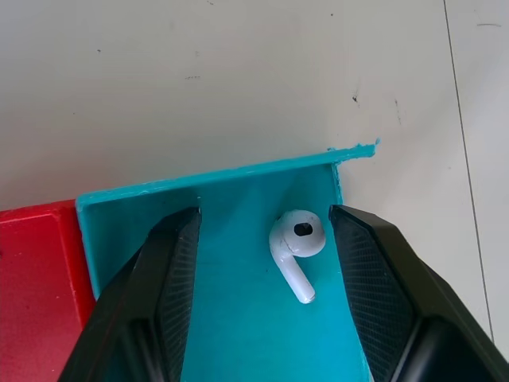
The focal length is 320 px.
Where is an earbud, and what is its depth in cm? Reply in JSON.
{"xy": [297, 235], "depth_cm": 9.9}
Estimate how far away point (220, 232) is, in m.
0.11
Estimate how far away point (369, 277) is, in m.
0.07
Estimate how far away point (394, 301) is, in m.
0.06
